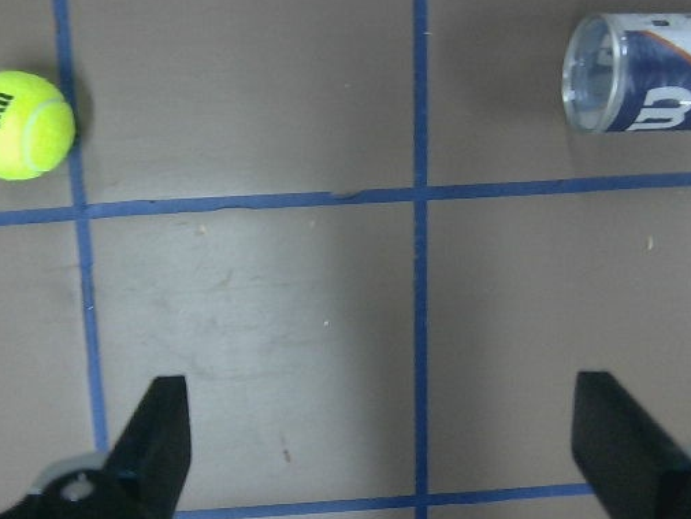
1. what is distance of the spot at pixel column 188, row 49 to the camera
Measure in inches.
16.9 inches
2. What's the distance from my viewpoint to the spot at pixel column 212, row 418? Measure in inches.
19.3 inches
3. Please tell me the depth of the spot at pixel column 444, row 479 as seen from the camera. Measure in inches.
20.2 inches
4. Range to the spot at pixel column 279, row 56? Measure in inches.
17.0 inches
5. depth of the spot at pixel column 350, row 40
Measure in inches.
17.0 inches
6. How far is the spot at pixel column 188, row 49 to the spot at pixel column 350, row 40? Measure in inches.
4.4 inches
7. Is the spot at pixel column 312, row 380 out past 12 inches from the camera?
yes
8. Compute the depth of the spot at pixel column 41, row 492 in camera coordinates. Measure in inches.
3.9 inches
